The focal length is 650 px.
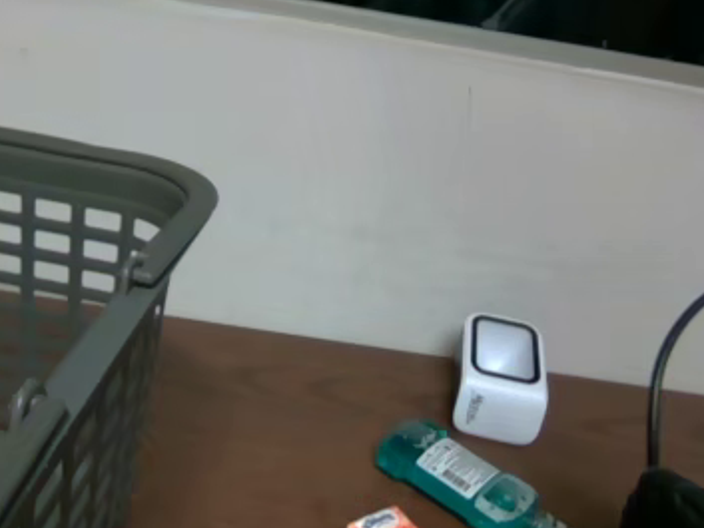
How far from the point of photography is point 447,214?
727 mm

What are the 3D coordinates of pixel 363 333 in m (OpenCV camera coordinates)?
(0.013, 0.085, 0.786)

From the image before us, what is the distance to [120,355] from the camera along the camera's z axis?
0.241m

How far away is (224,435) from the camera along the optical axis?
0.593m

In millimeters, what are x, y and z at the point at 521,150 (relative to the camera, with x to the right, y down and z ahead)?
(176, -119, 702)

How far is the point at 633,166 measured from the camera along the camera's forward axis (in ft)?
2.342

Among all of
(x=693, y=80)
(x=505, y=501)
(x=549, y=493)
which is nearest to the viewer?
(x=505, y=501)

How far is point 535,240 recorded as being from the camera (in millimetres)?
744

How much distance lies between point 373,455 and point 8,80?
1.752 feet

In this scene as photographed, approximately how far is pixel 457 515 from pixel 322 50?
1.496 ft

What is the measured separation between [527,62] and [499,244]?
19.5 centimetres

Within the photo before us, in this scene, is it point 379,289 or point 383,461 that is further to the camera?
point 379,289

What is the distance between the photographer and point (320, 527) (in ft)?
1.706

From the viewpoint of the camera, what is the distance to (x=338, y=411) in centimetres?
66.0

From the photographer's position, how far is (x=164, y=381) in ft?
2.119

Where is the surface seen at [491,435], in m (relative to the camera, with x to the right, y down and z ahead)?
(0.139, 0.173, 0.663)

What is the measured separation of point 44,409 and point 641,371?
0.779 metres

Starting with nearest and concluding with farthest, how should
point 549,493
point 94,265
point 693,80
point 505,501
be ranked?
point 94,265 → point 505,501 → point 549,493 → point 693,80

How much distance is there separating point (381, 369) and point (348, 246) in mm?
147

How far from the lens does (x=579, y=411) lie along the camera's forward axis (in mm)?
752

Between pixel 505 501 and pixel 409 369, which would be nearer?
pixel 505 501

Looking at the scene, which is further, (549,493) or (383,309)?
(383,309)

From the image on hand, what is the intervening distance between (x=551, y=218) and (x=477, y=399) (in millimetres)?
224
